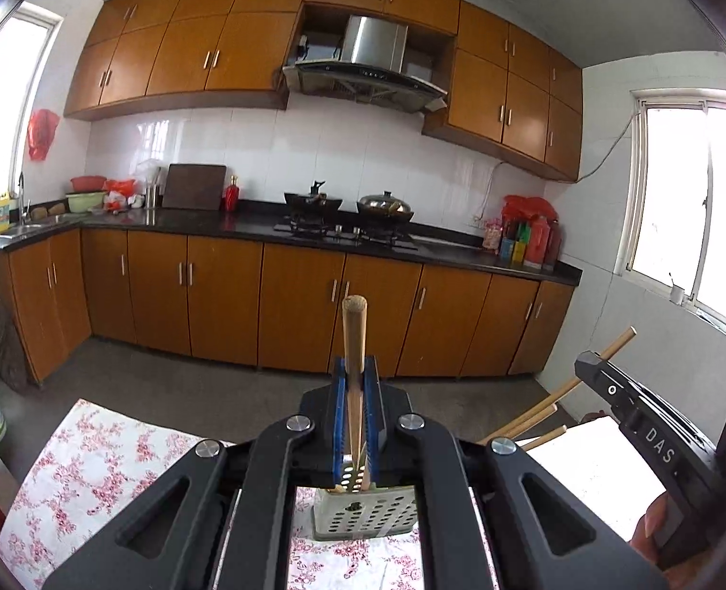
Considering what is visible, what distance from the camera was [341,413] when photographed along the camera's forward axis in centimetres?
8.4

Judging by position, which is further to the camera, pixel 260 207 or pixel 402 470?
pixel 260 207

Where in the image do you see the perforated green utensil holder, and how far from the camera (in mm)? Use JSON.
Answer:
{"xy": [366, 514], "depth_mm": 242}

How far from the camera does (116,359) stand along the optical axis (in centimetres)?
120.9

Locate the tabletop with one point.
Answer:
(98, 464)

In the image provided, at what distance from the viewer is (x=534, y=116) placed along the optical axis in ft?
4.580

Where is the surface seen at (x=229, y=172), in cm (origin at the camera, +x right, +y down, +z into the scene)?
(-83.7, -77.2, 160.9)

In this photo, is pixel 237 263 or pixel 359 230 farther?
pixel 359 230

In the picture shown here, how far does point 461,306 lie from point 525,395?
0.854 m

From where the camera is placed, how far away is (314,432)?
7.5 centimetres

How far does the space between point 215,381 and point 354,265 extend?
0.929 metres

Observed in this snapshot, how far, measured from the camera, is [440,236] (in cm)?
196.1

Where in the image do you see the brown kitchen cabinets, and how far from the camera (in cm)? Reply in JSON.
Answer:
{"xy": [222, 296], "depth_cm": 130.9}

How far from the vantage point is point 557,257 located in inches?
71.52

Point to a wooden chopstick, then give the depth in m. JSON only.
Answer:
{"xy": [355, 358], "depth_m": 0.108}

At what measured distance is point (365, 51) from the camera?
1207 mm

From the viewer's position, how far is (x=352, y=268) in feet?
4.474

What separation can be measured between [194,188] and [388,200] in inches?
47.14

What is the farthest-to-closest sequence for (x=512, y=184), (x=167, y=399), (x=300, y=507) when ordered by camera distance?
(x=512, y=184)
(x=167, y=399)
(x=300, y=507)

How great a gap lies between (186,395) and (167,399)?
107 mm

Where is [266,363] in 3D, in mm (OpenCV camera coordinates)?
(-508, 363, 1481)
